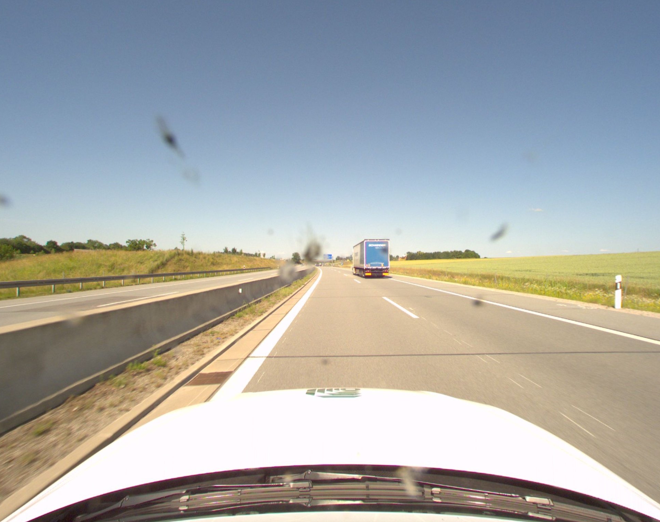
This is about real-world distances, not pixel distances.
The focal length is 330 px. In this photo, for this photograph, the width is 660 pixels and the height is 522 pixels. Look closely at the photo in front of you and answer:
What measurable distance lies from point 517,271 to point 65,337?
58.6m

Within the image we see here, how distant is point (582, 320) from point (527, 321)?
1.41 m

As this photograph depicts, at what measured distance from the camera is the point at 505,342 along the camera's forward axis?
628cm

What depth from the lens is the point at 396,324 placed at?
321 inches

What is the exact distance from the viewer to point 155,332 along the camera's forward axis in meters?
5.70

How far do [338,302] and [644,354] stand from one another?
9.30m

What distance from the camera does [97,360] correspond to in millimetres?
4243

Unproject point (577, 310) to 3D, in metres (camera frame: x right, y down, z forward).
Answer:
(7.51, 1.49, 10.13)

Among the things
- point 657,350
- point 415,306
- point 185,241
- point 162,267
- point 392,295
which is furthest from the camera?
point 185,241

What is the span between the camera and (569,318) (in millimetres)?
8826

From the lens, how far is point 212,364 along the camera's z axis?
5367 millimetres

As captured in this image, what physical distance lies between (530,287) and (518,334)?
42.9 ft

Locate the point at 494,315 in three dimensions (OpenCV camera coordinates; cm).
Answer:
(465, 152, 940)

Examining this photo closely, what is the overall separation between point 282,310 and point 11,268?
134 feet

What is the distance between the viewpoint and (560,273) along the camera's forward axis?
4392 centimetres

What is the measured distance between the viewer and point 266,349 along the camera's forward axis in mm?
6006

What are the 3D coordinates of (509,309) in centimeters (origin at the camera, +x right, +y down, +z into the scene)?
(566, 152, 1048)

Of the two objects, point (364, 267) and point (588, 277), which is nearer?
point (364, 267)

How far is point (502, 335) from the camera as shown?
684 centimetres

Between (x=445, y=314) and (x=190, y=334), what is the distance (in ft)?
22.8

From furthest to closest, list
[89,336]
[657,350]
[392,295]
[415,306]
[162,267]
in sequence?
[162,267] > [392,295] > [415,306] > [657,350] > [89,336]

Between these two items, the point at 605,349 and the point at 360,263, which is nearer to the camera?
the point at 605,349

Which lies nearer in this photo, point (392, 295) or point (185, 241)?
point (392, 295)
